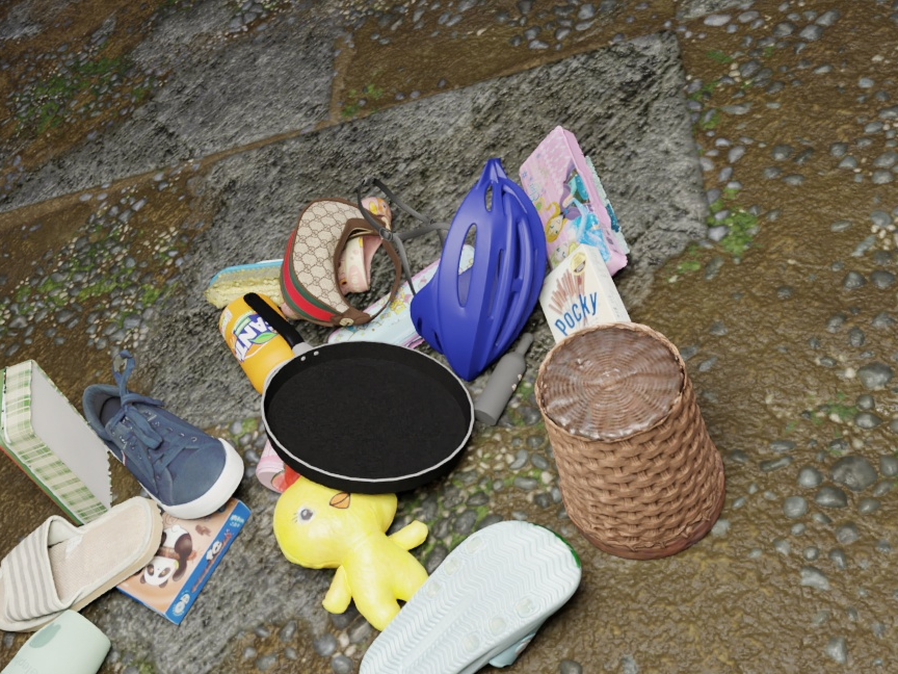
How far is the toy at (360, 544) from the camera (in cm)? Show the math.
Edge pixels: (274, 531), (428, 531)
Physical size across the view ≈ 15.9 cm
Apparent size = 428 − 274 = 154 px
Focal length ≈ 950 px
Depth = focal length × physical size ÷ apparent size = 950 × 15.9 ÷ 154 = 98.1 cm
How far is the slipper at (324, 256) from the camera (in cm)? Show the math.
Edge pixels: (340, 197), (340, 326)
Physical size across the view ≈ 16.3 cm
Apparent size = 326 − 197 = 129 px
Depth = focal length × physical size ÷ apparent size = 950 × 16.3 ÷ 129 = 120.0 cm
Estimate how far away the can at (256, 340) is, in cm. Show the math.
Edge pixels: (222, 310), (280, 367)
Physical size across the view ≈ 10.1 cm
Apparent size = √((280 − 222)² + (367 − 310)²) = 81 px
Depth = focal length × physical size ÷ apparent size = 950 × 10.1 ÷ 81 = 118.5 cm
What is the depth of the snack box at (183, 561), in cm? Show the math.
Edge pixels: (234, 498), (158, 613)
Physical size across the view ≈ 15.7 cm
Apparent size = √((234 − 158)² + (613 − 498)²) = 138 px
Depth = focal length × physical size ÷ apparent size = 950 × 15.7 ÷ 138 = 108.1 cm
